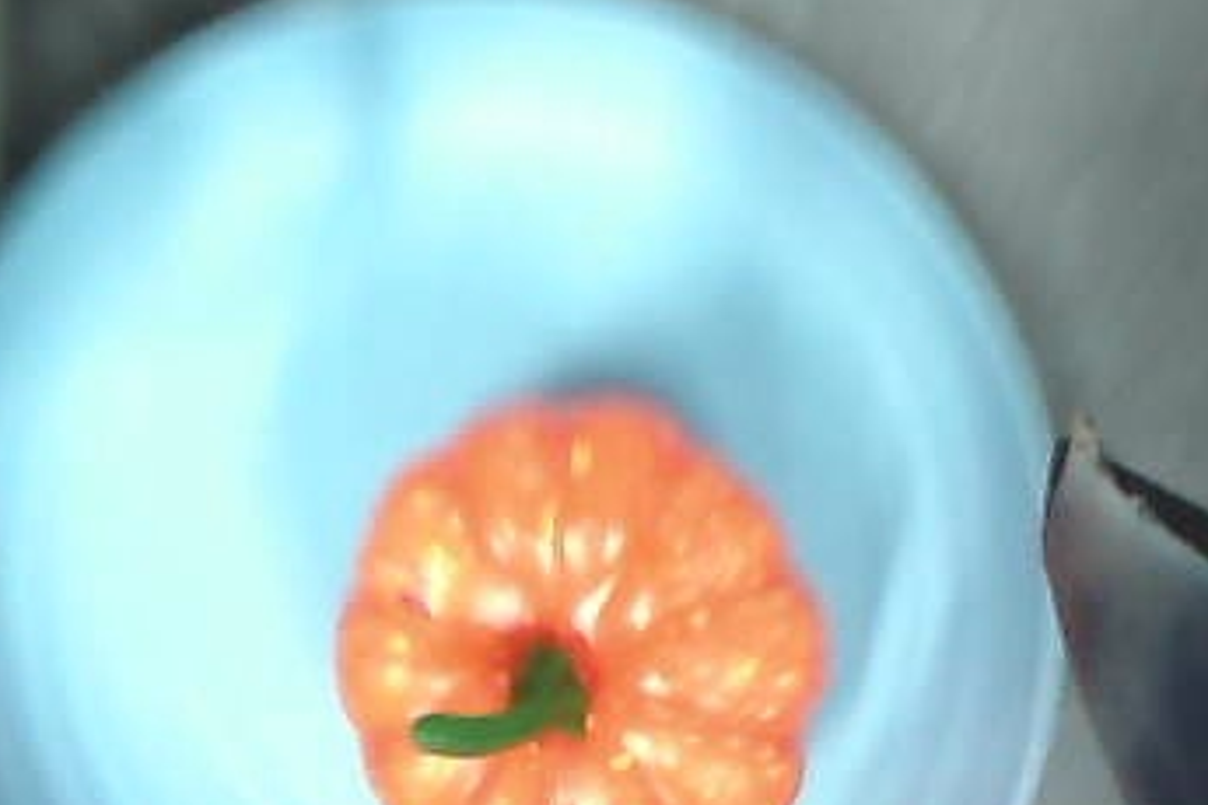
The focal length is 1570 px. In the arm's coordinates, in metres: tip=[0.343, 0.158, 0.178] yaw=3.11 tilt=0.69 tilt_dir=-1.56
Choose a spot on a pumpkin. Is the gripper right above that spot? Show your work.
Pumpkin: at (575, 687)
Spot straight below the gripper: (533, 575)
Error right in the picture ≈ 0.006 m
Error up in the picture ≈ -0.015 m
Picture right, in the arm's axes = (cos(yaw), sin(yaw)) = (cos(3.11), sin(3.11)) = (-1.000, 0.032)
Picture up, in the arm's axes = (-sin(yaw), cos(yaw)) = (-0.032, -1.000)
Move = error right · picture right + error up · picture up = 0.006 · (-1.000, 0.032) + (-0.015) · (-0.032, -1.000) = (-0.006, 0.015) m
New position = tip + move = (0.343, 0.158) + (-0.006, 0.015) = (0.337, 0.173) m
Distance to move = √((-0.006)² + 0.015²) = 0.016 m
Lined up (within 0.02 m)? 0.016 < 0.02, so yes
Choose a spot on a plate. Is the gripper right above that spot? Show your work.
Plate: at (176, 502)
Spot straight below the gripper: (533, 575)
Error right in the picture ≈ -0.068 m
Error up in the picture ≈ 0.018 m
Picture right, in the arm's axes = (cos(yaw), sin(yaw)) = (cos(3.11), sin(3.11)) = (-1.000, 0.032)
Picture up, in the arm's axes = (-sin(yaw), cos(yaw)) = (-0.032, -1.000)
Move = error right · picture right + error up · picture up = -0.068 · (-1.000, 0.032) + 0.018 · (-0.032, -1.000) = (0.067, -0.020) m
New position = tip + move = (0.343, 0.158) + (0.067, -0.020) = (0.410, 0.138) m
Distance to move = √(0.067² + (-0.020)²) = 0.070 m
Lined up (within 0.02 m)? 0.070 ≥ 0.02, so no
